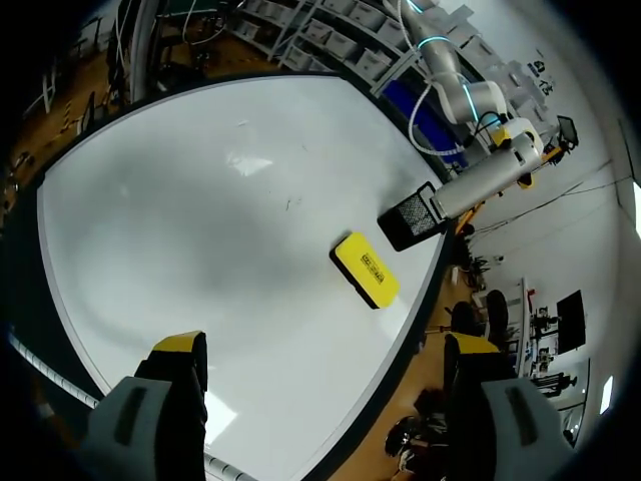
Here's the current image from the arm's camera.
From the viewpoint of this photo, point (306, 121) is 15 inches away.
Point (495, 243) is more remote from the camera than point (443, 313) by 16 inches.
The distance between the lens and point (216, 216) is 9 inches.
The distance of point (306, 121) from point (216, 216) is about 11 inches.
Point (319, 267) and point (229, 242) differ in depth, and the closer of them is point (229, 242).
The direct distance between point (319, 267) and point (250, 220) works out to 4 inches.
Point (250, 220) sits 10 inches from the camera.
